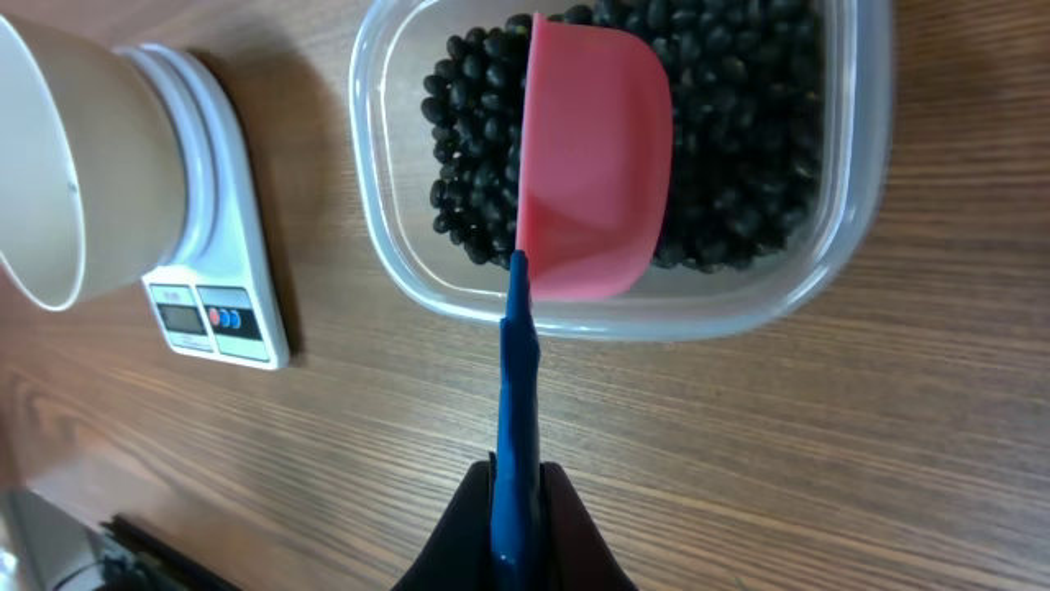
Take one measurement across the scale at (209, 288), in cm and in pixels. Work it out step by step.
Real size ≈ 21.7 cm
Edges: (158, 45), (225, 361)
Size in the image = √((225 - 158)² + (361 - 45)²) = 323 px
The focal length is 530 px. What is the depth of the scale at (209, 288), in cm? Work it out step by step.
Distance = focal length × real size / size in the image = 530 × 21.7 / 323 = 35.6 cm
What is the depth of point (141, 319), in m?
0.496
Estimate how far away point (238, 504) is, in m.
0.481
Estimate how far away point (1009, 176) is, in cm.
15.8
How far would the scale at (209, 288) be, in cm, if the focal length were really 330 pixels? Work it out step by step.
Distance = focal length × real size / size in the image = 330 × 21.7 / 323 = 22.2 cm
